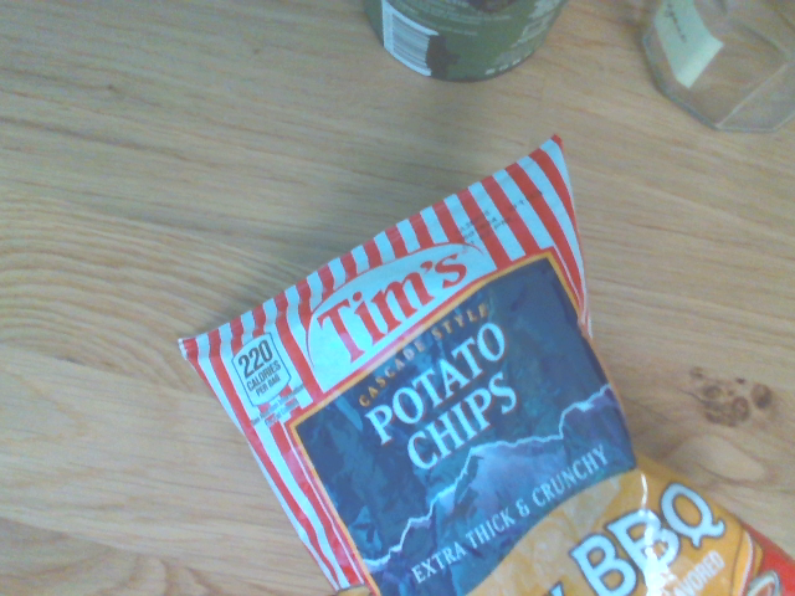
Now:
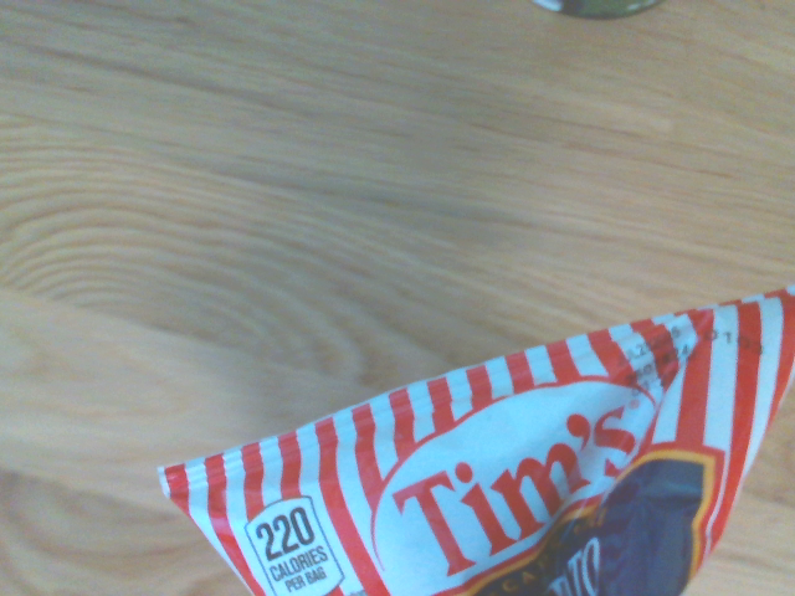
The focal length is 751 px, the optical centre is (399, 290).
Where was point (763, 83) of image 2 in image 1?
[602, 132]
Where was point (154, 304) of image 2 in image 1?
[78, 333]
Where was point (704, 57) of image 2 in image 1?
[552, 112]
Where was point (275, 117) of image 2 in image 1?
[185, 168]
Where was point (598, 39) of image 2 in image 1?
[462, 98]
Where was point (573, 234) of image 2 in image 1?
hidden
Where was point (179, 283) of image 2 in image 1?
[100, 314]
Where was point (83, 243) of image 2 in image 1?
[15, 282]
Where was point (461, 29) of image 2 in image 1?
[346, 91]
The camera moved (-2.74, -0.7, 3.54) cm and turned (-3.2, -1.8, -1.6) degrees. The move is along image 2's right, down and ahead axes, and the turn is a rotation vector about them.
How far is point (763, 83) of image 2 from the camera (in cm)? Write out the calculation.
In image 1: (602, 132)
Lens distortion: small
With the camera's turn undone = (602, 132) rotated by (3.2, 1.8, 1.6) degrees = (635, 92)
Disparity in x = 635 − 763 = -128 px
Pixels from centre = 635 − 399 = 236 px
Depth = (focal length × move right − pixels from centre × move ahead) ÷ disparity = (751 × (-2.74) − 236 × 3.54) ÷ (-128) = (-2057.74 − 835.44) ÷ (-128) = -2893.18 ÷ (-128) = 22.6 cm
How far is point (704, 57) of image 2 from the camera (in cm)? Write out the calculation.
In image 1: (552, 112)
Lens distortion: small
With the camera's turn undone = (552, 112) rotated by (3.2, 1.8, 1.6) degrees = (585, 70)
Disparity in x = 585 − 704 = -119 px
Pixels from centre = 585 − 399 = 186 px
Depth = (focal length × move right − pixels from centre × move ahead) ÷ disparity = (751 × (-2.74) − 186 × 3.54) ÷ (-119) = (-2057.74 − 658.44) ÷ (-119) = -2716.18 ÷ (-119) = 22.8 cm
